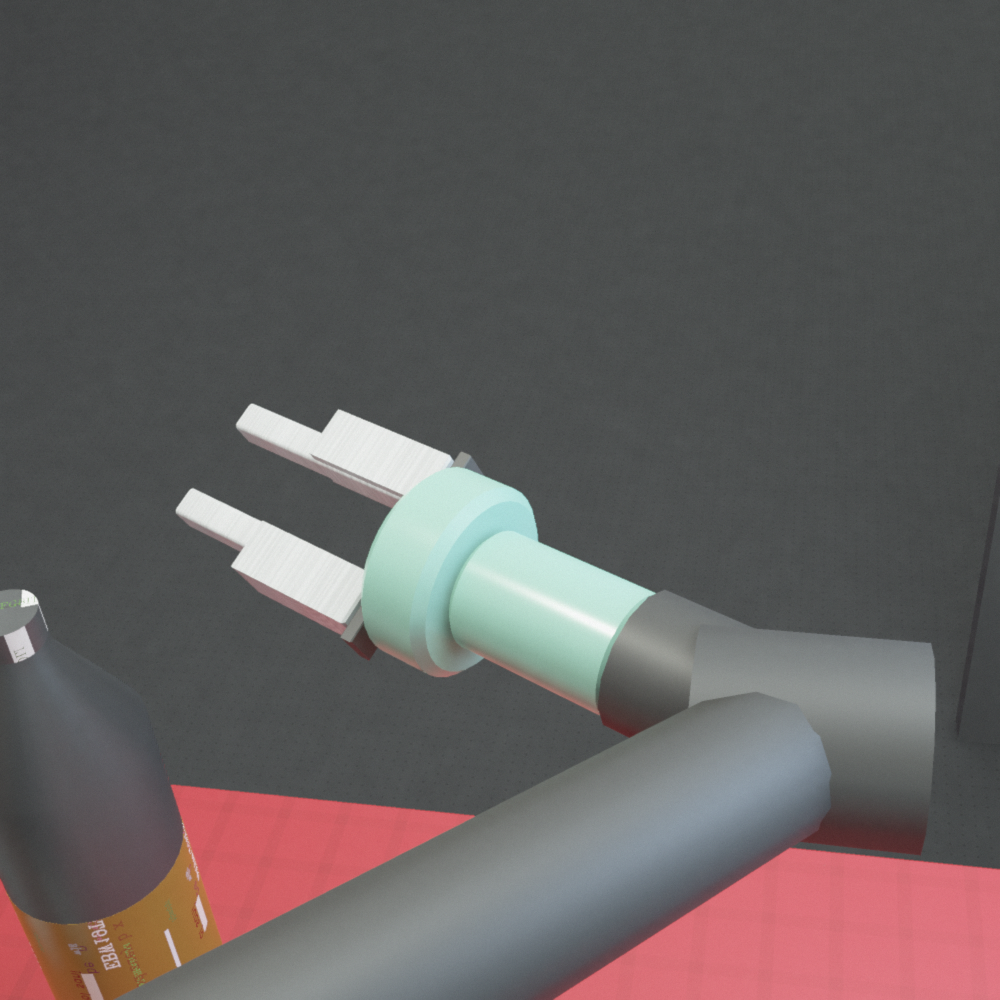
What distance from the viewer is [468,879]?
0.391m

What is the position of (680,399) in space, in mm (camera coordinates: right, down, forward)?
(343, -191, 2750)

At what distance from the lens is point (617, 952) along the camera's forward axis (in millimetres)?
422

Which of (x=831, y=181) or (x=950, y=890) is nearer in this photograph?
(x=950, y=890)

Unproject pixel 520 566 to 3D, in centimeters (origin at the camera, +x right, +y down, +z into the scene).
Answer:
(0.8, 2.5, 55.4)

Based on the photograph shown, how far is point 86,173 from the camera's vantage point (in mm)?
3774

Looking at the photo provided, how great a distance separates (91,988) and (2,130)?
12.364 ft

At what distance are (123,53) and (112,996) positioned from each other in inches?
165.19

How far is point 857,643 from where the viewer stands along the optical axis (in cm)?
50.1

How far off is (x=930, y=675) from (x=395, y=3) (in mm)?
4488

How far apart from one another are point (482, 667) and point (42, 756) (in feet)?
5.296

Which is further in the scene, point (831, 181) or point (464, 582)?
point (831, 181)

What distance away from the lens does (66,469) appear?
2.722 m

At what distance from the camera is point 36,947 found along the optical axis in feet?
2.301

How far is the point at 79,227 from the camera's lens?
3527 mm

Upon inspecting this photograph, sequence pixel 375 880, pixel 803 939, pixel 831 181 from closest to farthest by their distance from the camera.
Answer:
pixel 375 880
pixel 803 939
pixel 831 181

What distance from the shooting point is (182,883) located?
0.707 m

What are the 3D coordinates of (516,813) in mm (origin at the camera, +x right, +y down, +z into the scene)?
(5, 91, 418)

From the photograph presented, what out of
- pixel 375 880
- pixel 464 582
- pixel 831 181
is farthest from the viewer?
pixel 831 181

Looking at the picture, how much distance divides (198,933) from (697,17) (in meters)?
4.032

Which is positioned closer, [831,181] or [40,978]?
[40,978]

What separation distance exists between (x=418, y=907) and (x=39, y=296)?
10.209 feet

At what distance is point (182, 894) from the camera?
0.708 meters
